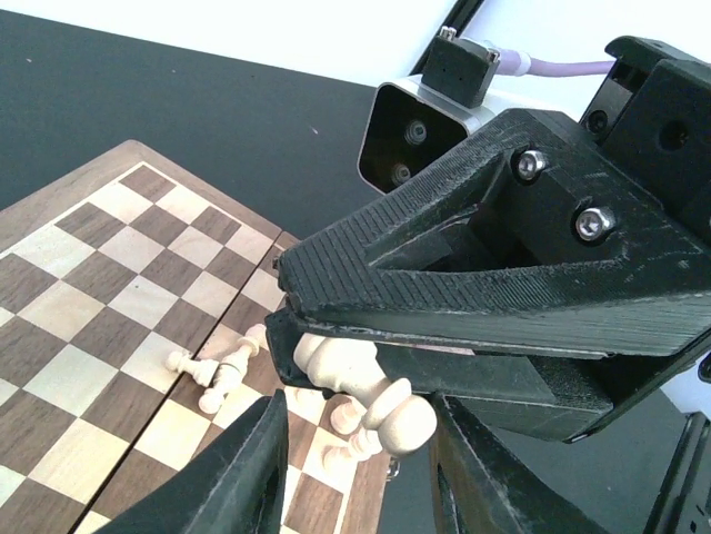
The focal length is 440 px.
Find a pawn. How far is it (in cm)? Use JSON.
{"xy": [179, 362], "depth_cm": 25.0}
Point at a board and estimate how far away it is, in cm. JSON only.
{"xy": [131, 264], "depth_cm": 28.1}
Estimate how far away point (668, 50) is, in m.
0.10
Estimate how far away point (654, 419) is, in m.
0.55
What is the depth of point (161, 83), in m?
0.46
